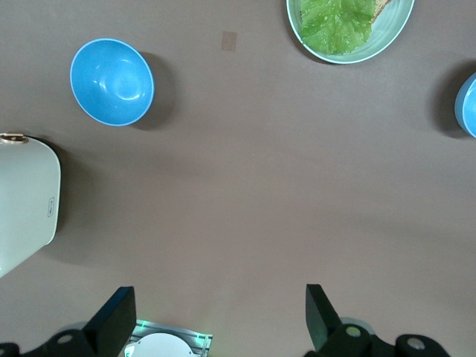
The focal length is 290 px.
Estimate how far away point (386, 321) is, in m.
0.673
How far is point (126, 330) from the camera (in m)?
0.137
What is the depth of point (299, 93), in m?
0.511
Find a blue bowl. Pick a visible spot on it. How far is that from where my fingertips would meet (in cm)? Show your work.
Where the fingertips would meet: pixel (222, 290), depth ~ 16.4 cm
Blue bowl: pixel (111, 78), depth ~ 50.4 cm
Forward = object depth - fingertip depth = 50.4 - 16.4 = 34.0 cm
Right of the fingertips ~ -21.5 cm
Down from the fingertips ~ -24.4 cm
Total distance = sqrt(forward**2 + right**2 + down**2) = sqrt(34.0**2 + (-21.5)**2 + (-24.4)**2) = 47.0 cm
